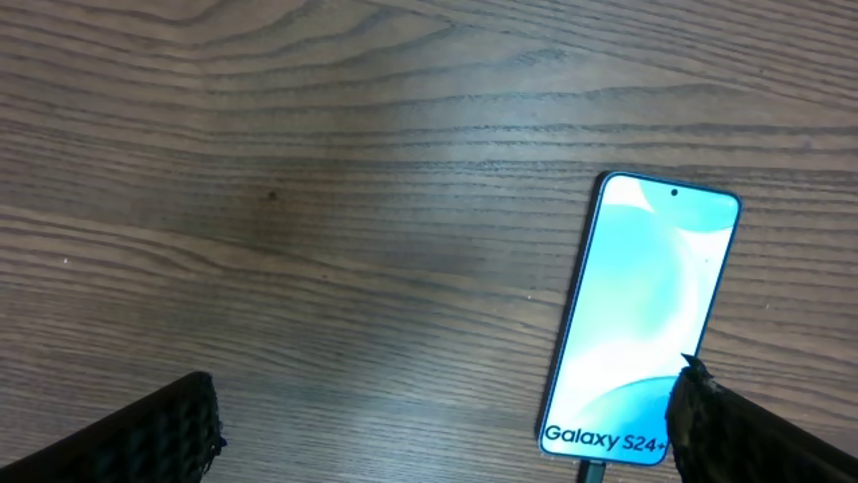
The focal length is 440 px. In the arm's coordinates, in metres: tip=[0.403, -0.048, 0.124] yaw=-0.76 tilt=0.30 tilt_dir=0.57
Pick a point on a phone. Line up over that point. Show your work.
Phone: pixel (662, 223)
Spot straight below the gripper: (409, 266)
Error right in the picture ≈ 0.127 m
Error up in the picture ≈ 0.023 m
Picture right, in the arm's axes = (cos(yaw), sin(yaw)) = (cos(-0.76), sin(-0.76)) = (0.725, -0.689)
Picture up, in the arm's axes = (-sin(yaw), cos(yaw)) = (0.689, 0.725)
Move = error right · picture right + error up · picture up = 0.127 · (0.725, -0.689) + 0.023 · (0.689, 0.725) = (0.108, -0.071) m
Target = tip + move = (0.403, -0.048) + (0.108, -0.071) = (0.511, -0.119) m
Distance to move = √(0.108² + (-0.071)²) = 0.129 m
Lined up already (within 0.02 m)? 0.129 ≥ 0.02, so no
